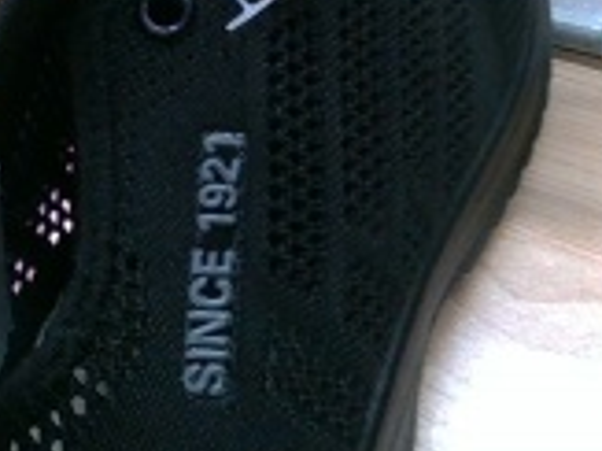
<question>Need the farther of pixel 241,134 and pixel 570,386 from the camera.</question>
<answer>pixel 570,386</answer>
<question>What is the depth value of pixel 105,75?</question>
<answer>0.139m</answer>
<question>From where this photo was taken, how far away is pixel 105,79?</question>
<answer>0.139m</answer>
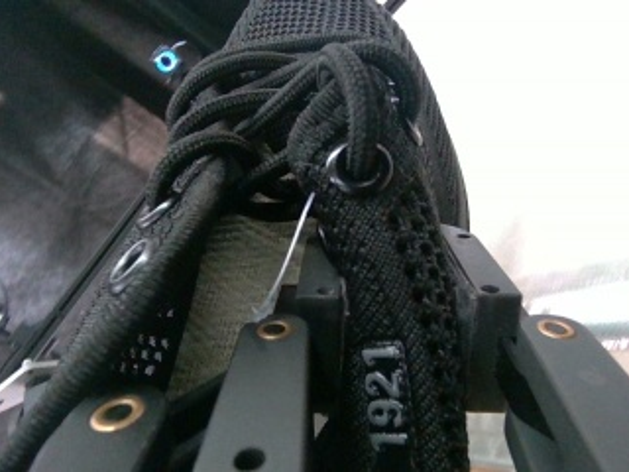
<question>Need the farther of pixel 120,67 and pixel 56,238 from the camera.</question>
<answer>pixel 120,67</answer>
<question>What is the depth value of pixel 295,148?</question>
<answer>0.087m</answer>
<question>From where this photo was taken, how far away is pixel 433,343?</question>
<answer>0.076m</answer>
